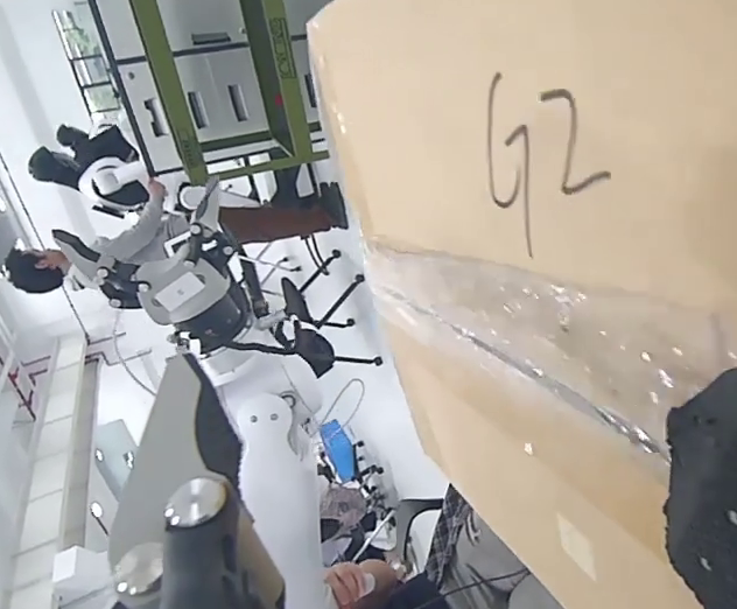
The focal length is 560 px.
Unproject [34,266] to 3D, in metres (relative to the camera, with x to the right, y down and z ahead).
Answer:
(-1.432, -0.154, 2.733)

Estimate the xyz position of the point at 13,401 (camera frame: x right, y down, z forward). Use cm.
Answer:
(-389.8, 109.7, 694.4)

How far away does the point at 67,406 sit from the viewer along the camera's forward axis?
6.612 m

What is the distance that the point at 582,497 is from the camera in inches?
6.44

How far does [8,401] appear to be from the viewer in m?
6.905

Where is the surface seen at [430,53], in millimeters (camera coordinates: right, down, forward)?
(16, -68, 156)

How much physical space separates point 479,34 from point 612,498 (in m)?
0.127

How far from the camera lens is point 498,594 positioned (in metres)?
0.950

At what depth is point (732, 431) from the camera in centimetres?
7.3

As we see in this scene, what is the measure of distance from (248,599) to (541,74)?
10.8 centimetres

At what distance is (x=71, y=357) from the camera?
22.074 ft

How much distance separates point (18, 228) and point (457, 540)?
6.658 m

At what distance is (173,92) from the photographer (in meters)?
1.587

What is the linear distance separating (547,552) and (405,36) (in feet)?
0.624

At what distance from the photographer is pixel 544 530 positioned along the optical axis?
0.659 ft

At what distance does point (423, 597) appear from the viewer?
103.1 cm

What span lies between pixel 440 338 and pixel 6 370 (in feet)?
25.033
